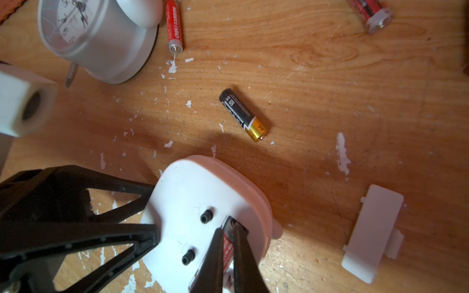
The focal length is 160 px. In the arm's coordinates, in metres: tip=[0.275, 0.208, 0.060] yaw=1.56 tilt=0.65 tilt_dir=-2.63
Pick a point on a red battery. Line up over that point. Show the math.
Red battery: pixel (227, 249)
Where the gripper would land: (230, 236)
Error right in the picture ≈ 0.001 m
Error up in the picture ≈ -0.004 m
Picture right, in the arm's axes = (cos(yaw), sin(yaw)) = (cos(1.56), sin(1.56)) = (0.011, 1.000)
Picture up, in the arm's axes = (-sin(yaw), cos(yaw)) = (-1.000, 0.011)
Move = error right · picture right + error up · picture up = 0.001 · (0.011, 1.000) + (-0.004) · (-1.000, 0.011) = (0.004, 0.001) m
Goal = tip + move = (0.275, 0.208) + (0.004, 0.001) = (0.279, 0.209) m
Distance to move = √(0.004² + 0.001²) = 0.004 m
Lined up to begin with (within 0.02 m)? 0.004 < 0.02, so yes
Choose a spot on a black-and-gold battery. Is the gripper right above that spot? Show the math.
Black-and-gold battery: pixel (242, 114)
Where the gripper would land: (230, 236)
Error right in the picture ≈ -0.002 m
Error up in the picture ≈ 0.075 m
Picture right, in the arm's axes = (cos(yaw), sin(yaw)) = (cos(1.56), sin(1.56)) = (0.011, 1.000)
Picture up, in the arm's axes = (-sin(yaw), cos(yaw)) = (-1.000, 0.011)
Move = error right · picture right + error up · picture up = -0.002 · (0.011, 1.000) + 0.075 · (-1.000, 0.011) = (-0.075, -0.001) m
Goal = tip + move = (0.275, 0.208) + (-0.075, -0.001) = (0.200, 0.207) m
Distance to move = √((-0.075)² + (-0.001)²) = 0.075 m
Lined up (within 0.02 m)? 0.075 ≥ 0.02, so no
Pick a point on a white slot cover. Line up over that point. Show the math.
White slot cover: pixel (373, 235)
Where the gripper would land: (230, 236)
Error right in the picture ≈ 0.084 m
Error up in the picture ≈ -0.004 m
Picture right, in the arm's axes = (cos(yaw), sin(yaw)) = (cos(1.56), sin(1.56)) = (0.011, 1.000)
Picture up, in the arm's axes = (-sin(yaw), cos(yaw)) = (-1.000, 0.011)
Move = error right · picture right + error up · picture up = 0.084 · (0.011, 1.000) + (-0.004) · (-1.000, 0.011) = (0.005, 0.084) m
Goal = tip + move = (0.275, 0.208) + (0.005, 0.084) = (0.280, 0.292) m
Distance to move = √(0.005² + 0.084²) = 0.084 m
Lined up to begin with (within 0.02 m)? 0.084 ≥ 0.02, so no
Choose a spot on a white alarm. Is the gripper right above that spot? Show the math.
White alarm: pixel (193, 193)
Where the gripper would land: (230, 236)
Error right in the picture ≈ -0.028 m
Error up in the picture ≈ 0.020 m
Picture right, in the arm's axes = (cos(yaw), sin(yaw)) = (cos(1.56), sin(1.56)) = (0.011, 1.000)
Picture up, in the arm's axes = (-sin(yaw), cos(yaw)) = (-1.000, 0.011)
Move = error right · picture right + error up · picture up = -0.028 · (0.011, 1.000) + 0.020 · (-1.000, 0.011) = (-0.020, -0.028) m
Goal = tip + move = (0.275, 0.208) + (-0.020, -0.028) = (0.255, 0.180) m
Distance to move = √((-0.020)² + (-0.028)²) = 0.034 m
Lined up (within 0.02 m)? 0.034 ≥ 0.02, so no
